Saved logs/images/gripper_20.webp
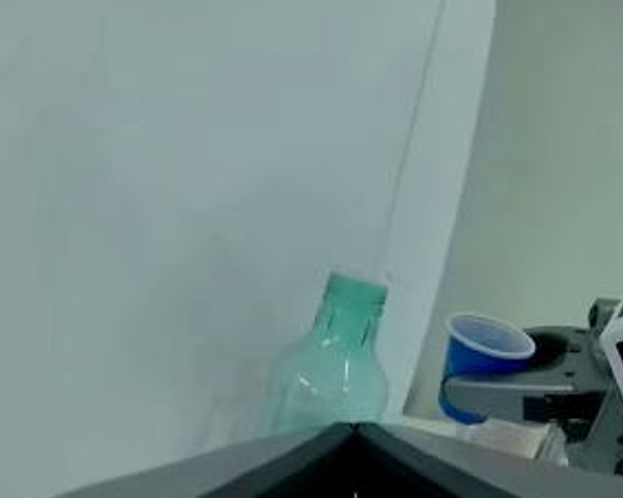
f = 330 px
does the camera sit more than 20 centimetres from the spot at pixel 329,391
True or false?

True.

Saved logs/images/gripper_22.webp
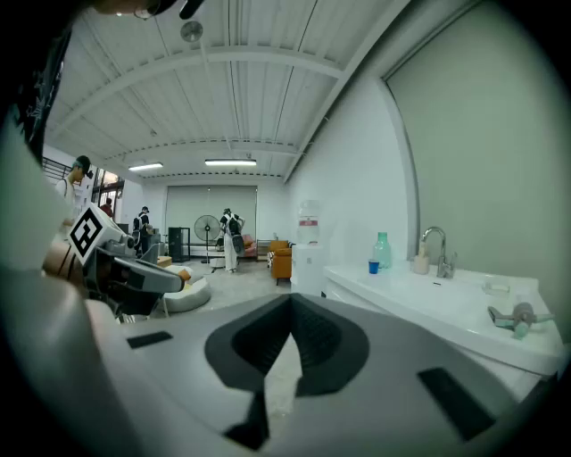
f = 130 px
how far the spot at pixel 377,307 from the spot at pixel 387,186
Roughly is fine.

88 centimetres.

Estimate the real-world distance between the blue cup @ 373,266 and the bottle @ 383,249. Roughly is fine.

17 centimetres.

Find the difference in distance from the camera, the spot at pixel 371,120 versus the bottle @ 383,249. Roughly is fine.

16 centimetres.

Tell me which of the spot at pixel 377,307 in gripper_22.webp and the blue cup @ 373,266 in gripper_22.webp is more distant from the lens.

The blue cup @ 373,266 in gripper_22.webp.

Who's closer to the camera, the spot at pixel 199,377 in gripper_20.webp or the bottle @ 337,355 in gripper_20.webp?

The bottle @ 337,355 in gripper_20.webp.

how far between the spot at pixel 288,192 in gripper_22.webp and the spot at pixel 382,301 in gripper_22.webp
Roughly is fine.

445 centimetres.

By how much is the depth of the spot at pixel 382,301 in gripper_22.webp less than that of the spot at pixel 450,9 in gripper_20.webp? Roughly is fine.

7 centimetres.

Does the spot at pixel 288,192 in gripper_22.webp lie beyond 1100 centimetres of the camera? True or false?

False.

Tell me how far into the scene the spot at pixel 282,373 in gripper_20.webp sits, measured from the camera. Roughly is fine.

31 centimetres.

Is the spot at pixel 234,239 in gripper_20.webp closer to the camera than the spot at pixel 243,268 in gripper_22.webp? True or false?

True.

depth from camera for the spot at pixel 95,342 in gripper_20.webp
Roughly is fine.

46 centimetres.

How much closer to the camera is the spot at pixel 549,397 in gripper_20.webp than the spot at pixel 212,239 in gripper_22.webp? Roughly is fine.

379 centimetres.

